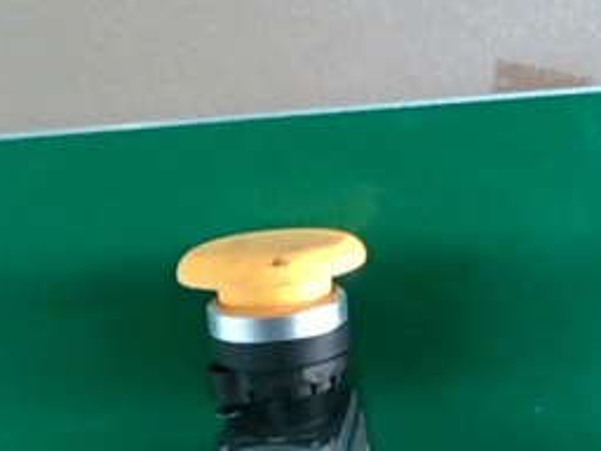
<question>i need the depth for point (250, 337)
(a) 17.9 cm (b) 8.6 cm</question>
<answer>a</answer>
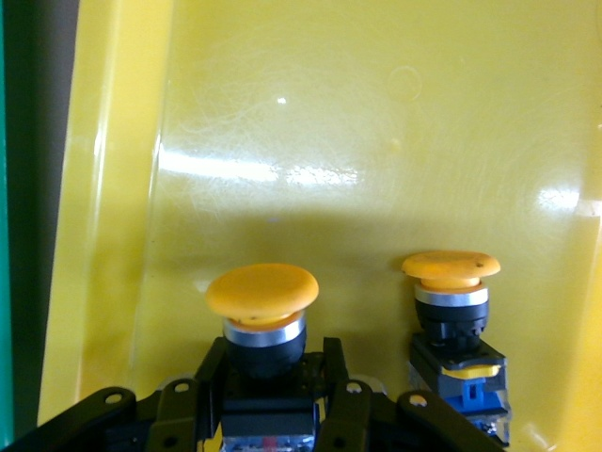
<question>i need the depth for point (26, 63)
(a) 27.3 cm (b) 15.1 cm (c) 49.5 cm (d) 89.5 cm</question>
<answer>b</answer>
